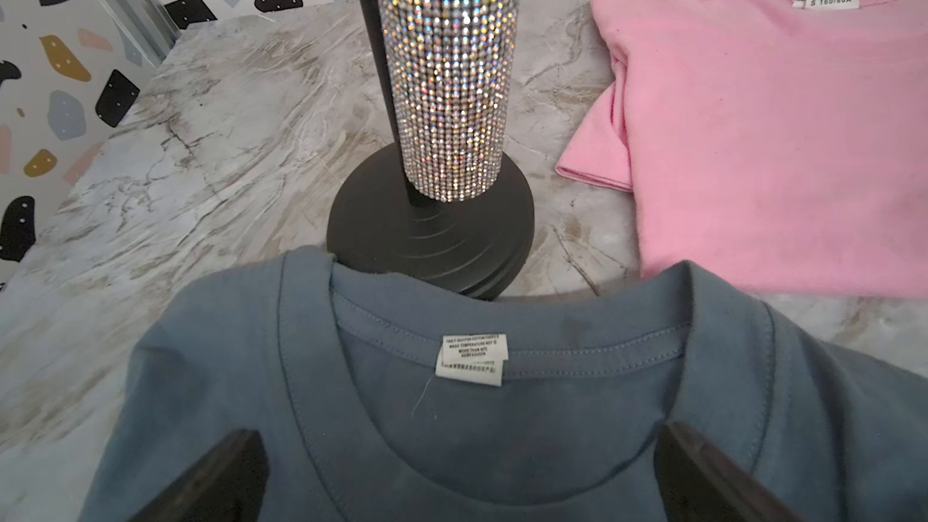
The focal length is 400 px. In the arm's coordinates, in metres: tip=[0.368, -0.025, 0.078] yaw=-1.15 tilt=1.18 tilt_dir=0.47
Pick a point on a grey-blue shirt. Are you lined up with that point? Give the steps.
Grey-blue shirt: at (418, 466)
Spot straight below the gripper: (480, 482)
Gap right in the picture ≈ -0.021 m
Gap up in the picture ≈ 0.005 m
Picture right, in the arm's axes = (cos(yaw), sin(yaw)) = (cos(-1.15), sin(-1.15)) = (0.408, -0.913)
Picture up, in the arm's axes = (-sin(yaw), cos(yaw)) = (0.913, 0.408)
Move = gap right · picture right + gap up · picture up = -0.021 · (0.408, -0.913) + 0.005 · (0.913, 0.408) = (-0.004, 0.021) m
Goal = tip + move = (0.368, -0.025) + (-0.004, 0.021) = (0.364, -0.004) m
Distance to move = √((-0.004)² + 0.021²) = 0.021 m
Lined up (within 0.02 m)? 0.021 ≥ 0.02, so no
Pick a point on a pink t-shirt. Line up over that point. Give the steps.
Pink t-shirt: at (820, 146)
Spot straight below the gripper: (480, 482)
Gap right in the picture ≈ 0.174 m
Gap up in the picture ≈ 0.130 m
Picture right, in the arm's axes = (cos(yaw), sin(yaw)) = (cos(-1.15), sin(-1.15)) = (0.408, -0.913)
Picture up, in the arm's axes = (-sin(yaw), cos(yaw)) = (0.913, 0.408)
Move = gap right · picture right + gap up · picture up = 0.174 · (0.408, -0.913) + 0.130 · (0.913, 0.408) = (0.190, -0.106) m
Goal = tip + move = (0.368, -0.025) + (0.190, -0.106) = (0.558, -0.131) m
Distance to move = √(0.190² + (-0.106)²) = 0.218 m
Lined up before the move (within 0.02 m)? 0.218 ≥ 0.02, so no
